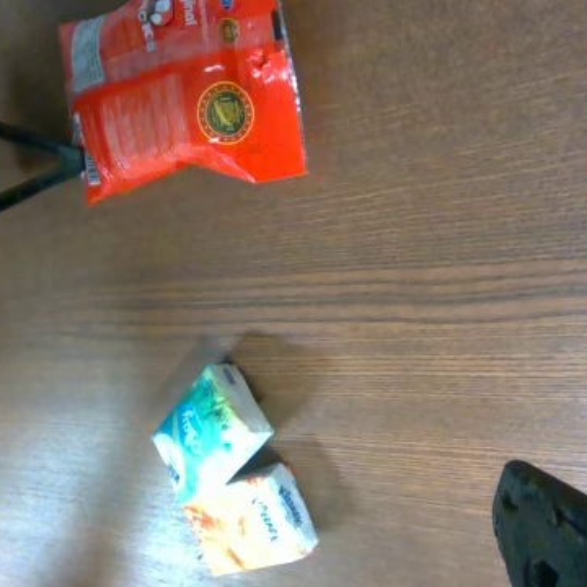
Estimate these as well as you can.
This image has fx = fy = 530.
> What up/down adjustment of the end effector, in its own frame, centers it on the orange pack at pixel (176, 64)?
Up: 0.065 meters.
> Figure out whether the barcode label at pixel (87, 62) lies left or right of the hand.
Left.
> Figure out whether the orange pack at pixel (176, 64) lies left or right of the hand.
Left.
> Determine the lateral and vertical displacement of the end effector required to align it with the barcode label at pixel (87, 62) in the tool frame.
Left: 0.088 meters and up: 0.065 meters.
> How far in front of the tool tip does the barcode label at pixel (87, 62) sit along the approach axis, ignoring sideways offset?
0.250 meters.
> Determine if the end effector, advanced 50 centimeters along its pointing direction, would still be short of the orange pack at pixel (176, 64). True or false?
False.
